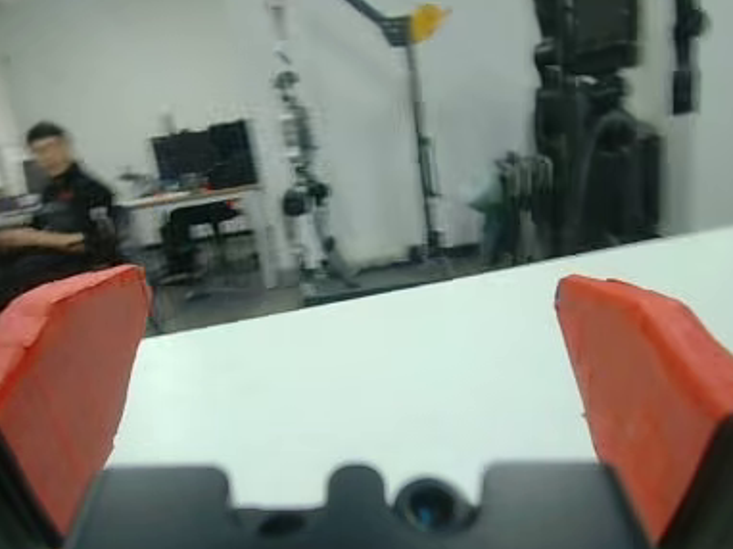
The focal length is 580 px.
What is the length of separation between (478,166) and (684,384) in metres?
3.497

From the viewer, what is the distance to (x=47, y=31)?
194.36 inches

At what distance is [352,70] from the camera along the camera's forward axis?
3.318 meters

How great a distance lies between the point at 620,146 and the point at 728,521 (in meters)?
2.096

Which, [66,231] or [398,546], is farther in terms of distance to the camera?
[66,231]

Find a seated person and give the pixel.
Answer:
[68, 202]

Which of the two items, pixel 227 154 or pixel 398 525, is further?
pixel 227 154

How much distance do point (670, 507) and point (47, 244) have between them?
2.971m

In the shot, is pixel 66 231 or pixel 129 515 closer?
pixel 129 515

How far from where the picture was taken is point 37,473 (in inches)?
3.28

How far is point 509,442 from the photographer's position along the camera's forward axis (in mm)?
319

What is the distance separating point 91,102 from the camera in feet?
16.291

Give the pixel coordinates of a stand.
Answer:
[614, 12]

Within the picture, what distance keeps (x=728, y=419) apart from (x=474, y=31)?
3598 mm

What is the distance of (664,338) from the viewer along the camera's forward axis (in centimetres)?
9.2

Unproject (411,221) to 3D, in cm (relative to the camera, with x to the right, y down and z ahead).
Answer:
(26.9, -31.0, 352.3)

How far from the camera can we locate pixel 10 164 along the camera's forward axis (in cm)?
507.2

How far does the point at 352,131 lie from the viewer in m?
3.427

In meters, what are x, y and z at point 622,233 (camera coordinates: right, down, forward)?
(0.892, -0.140, 2.060)
